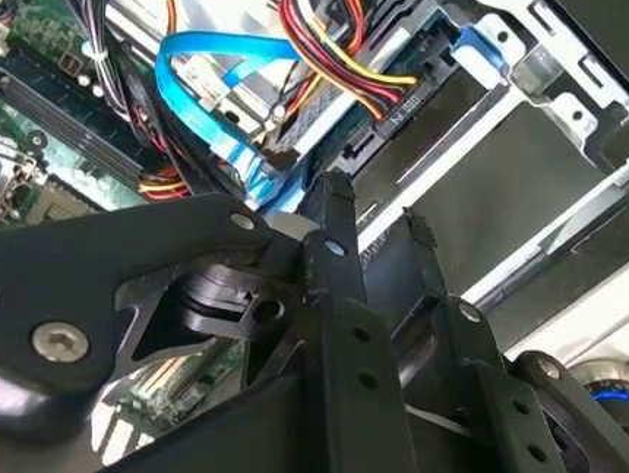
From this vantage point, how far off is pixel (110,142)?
12.6 in.
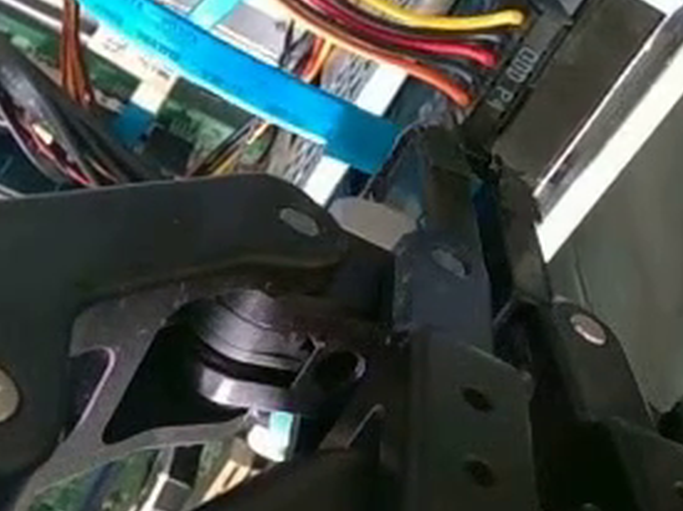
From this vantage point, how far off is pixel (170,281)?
3.7 in.
